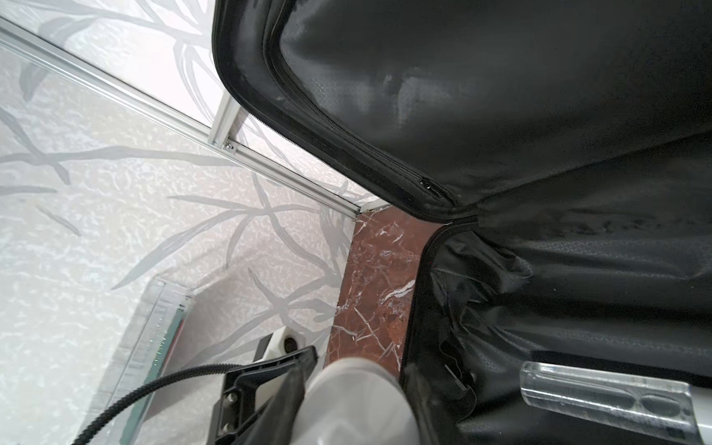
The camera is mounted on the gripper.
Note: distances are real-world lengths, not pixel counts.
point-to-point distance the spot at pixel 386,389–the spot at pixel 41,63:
78 cm
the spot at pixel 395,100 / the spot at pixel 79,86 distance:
64 cm
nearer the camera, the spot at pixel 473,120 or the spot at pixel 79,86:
the spot at pixel 473,120
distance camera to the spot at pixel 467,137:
26 cm
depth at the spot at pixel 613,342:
26 cm
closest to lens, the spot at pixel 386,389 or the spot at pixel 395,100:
the spot at pixel 386,389
